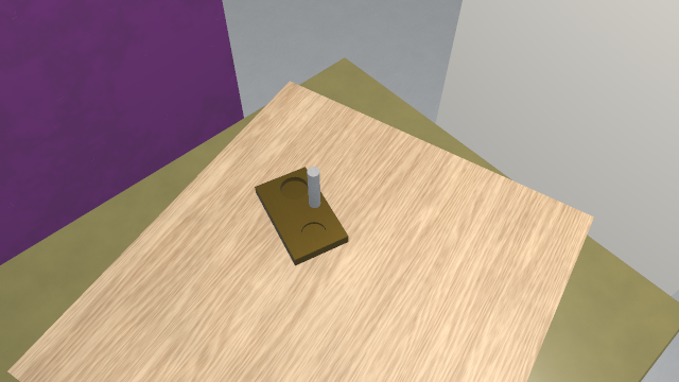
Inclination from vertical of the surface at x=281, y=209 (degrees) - 90°
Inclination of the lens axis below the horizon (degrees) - 54°
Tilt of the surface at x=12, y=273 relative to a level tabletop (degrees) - 0°
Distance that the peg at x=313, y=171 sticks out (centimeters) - 6 cm
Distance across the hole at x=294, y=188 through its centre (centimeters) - 3 cm
